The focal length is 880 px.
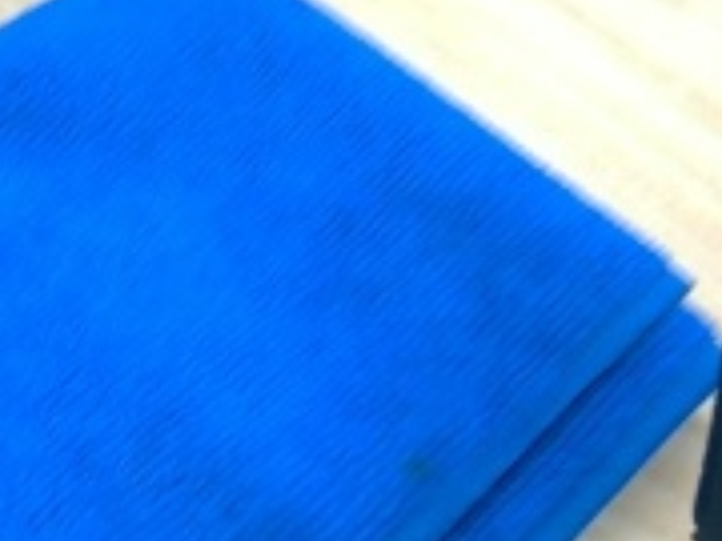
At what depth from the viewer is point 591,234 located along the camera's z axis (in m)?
0.161

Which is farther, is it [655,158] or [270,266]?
[655,158]

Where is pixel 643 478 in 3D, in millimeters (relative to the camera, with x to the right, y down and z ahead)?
(51, 38, 163)

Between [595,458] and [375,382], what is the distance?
38mm

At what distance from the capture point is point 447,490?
0.138 metres

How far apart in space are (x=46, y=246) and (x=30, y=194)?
0.013 m

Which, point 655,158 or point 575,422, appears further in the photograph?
point 655,158

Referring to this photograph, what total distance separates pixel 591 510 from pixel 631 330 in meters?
0.031

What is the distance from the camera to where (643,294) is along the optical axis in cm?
15.6

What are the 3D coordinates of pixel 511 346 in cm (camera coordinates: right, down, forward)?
(2.5, 1.3, 15.1)

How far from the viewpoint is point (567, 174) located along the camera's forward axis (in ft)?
0.681

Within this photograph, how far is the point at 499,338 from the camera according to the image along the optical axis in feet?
0.499

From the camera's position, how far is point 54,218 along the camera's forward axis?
0.161m

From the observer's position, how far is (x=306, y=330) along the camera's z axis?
0.153 m

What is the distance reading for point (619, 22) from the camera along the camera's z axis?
24.4cm

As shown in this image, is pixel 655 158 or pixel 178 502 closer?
pixel 178 502

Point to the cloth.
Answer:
(178,218)

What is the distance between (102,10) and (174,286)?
70 mm
